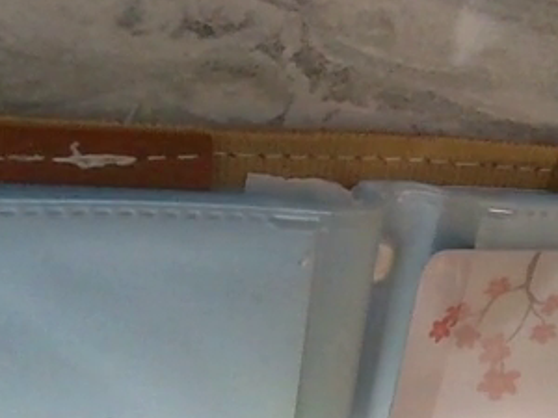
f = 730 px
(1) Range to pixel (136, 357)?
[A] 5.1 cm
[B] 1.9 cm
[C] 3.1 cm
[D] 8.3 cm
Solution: [D] 8.3 cm
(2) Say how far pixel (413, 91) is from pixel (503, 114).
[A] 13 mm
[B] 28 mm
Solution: [A] 13 mm
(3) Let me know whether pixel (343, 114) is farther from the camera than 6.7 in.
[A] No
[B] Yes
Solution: [A] No
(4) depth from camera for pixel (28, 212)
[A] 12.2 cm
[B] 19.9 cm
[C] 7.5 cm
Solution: [C] 7.5 cm
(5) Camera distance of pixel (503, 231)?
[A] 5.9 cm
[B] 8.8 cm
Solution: [B] 8.8 cm
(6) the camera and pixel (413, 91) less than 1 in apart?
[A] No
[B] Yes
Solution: [A] No
